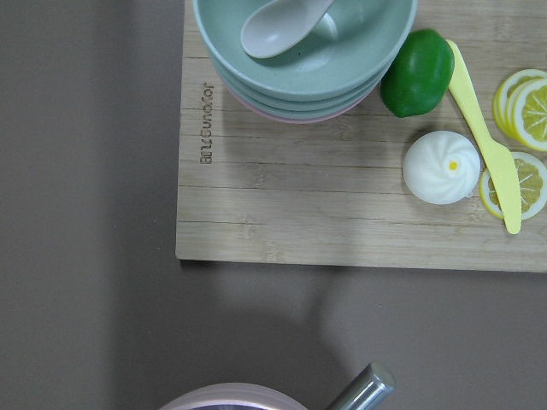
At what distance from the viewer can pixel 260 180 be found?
340 mm

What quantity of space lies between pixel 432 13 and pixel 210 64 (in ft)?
0.649

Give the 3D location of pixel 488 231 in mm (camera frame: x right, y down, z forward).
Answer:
(184, 24, 339)

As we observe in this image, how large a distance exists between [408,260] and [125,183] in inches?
10.22

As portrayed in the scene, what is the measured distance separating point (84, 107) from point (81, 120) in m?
0.013

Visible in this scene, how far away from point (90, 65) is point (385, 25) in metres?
0.259

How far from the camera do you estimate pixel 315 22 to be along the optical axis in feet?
0.877

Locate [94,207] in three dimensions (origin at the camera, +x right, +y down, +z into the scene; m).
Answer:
(-0.163, 0.004, 0.358)

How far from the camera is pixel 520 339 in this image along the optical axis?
345 millimetres

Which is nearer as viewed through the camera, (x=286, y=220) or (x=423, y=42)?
(x=423, y=42)

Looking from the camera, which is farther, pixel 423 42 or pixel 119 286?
pixel 119 286

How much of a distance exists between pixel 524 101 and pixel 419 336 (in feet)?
0.715

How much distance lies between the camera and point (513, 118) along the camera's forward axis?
326mm

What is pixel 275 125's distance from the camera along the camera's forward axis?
339 mm

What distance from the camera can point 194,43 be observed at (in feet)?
1.119

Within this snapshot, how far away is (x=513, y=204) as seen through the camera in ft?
1.094

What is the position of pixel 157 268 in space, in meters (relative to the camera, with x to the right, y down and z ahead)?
(-0.105, 0.059, 0.356)

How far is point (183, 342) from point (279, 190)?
6.40 inches

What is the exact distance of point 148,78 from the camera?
0.356m

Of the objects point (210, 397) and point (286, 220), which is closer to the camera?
point (210, 397)

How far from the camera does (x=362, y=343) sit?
350 mm
